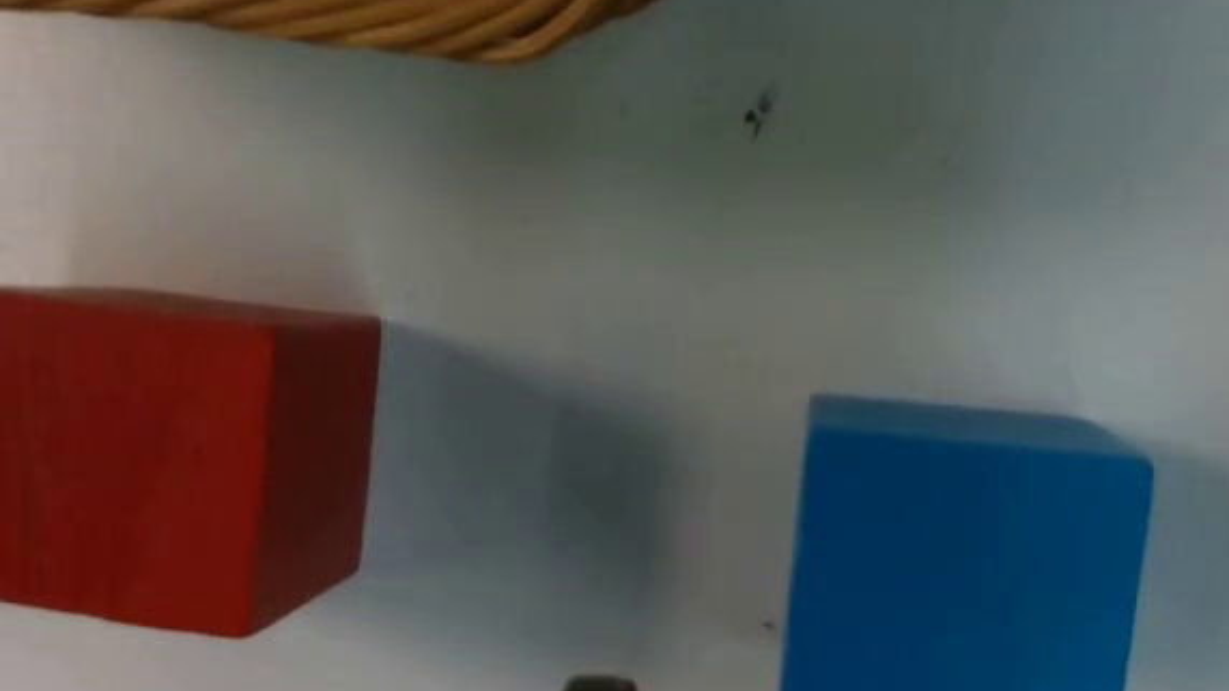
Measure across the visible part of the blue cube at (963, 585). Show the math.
Real size ≈ 4.9 cm
Endpoints: (793, 567), (1136, 605)
Size in pixels = √((1136 - 793)² + (605 - 567)²) = 345 px
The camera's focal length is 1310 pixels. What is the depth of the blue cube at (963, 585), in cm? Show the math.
Depth = focal length · real size / size in pixels = 1310 · 4.9 / 345 = 18.6 cm
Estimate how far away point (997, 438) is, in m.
0.196
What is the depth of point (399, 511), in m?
0.252
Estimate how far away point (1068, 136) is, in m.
0.234
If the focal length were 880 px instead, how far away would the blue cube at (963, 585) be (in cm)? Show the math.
Depth = focal length · real size / size in pixels = 880 · 4.9 / 345 = 12.5 cm
